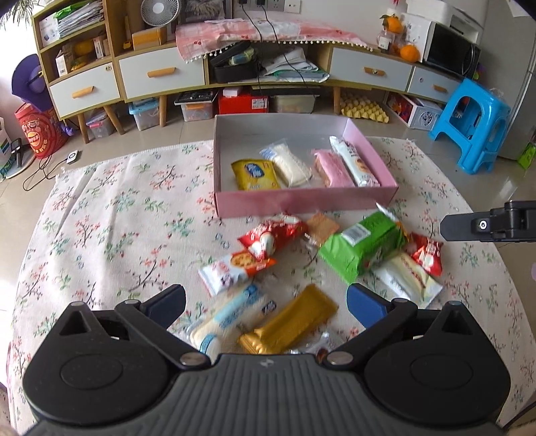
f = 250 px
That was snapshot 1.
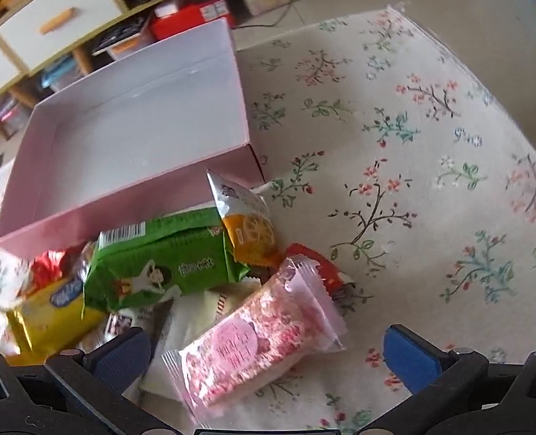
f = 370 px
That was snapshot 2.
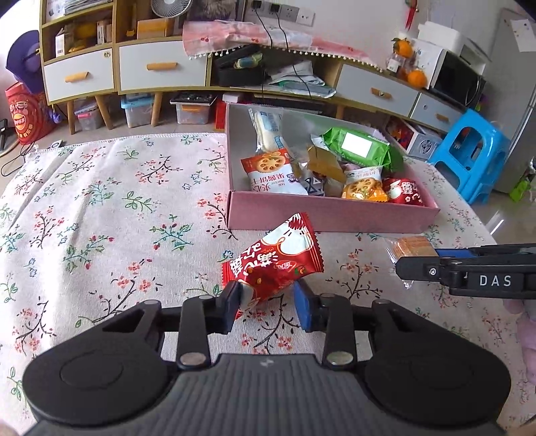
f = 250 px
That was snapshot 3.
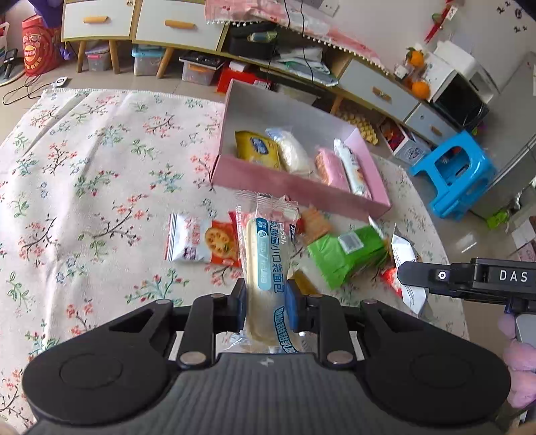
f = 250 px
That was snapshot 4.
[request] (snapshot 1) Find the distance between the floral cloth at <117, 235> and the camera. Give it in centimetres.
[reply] roughly 28.5 cm
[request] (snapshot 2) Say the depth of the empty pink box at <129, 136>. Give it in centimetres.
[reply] roughly 34.9 cm
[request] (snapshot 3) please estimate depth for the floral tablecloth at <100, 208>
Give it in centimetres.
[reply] roughly 21.1 cm
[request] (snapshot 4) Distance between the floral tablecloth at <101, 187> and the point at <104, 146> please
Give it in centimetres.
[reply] roughly 6.6 cm
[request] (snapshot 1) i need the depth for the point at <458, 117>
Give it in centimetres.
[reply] roughly 109.3 cm
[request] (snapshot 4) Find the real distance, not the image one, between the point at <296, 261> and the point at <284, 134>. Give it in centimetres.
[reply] roughly 19.0 cm
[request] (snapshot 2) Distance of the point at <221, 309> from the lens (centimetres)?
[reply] roughly 21.7 cm
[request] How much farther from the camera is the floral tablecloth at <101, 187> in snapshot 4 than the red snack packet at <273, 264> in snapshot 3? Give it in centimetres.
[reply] 7.2 cm
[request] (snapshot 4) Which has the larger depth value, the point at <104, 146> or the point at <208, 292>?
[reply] the point at <104, 146>
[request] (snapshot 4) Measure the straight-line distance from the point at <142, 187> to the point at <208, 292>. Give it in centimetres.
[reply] roughly 13.2 cm
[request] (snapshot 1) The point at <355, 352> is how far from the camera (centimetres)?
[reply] roughly 6.2 cm
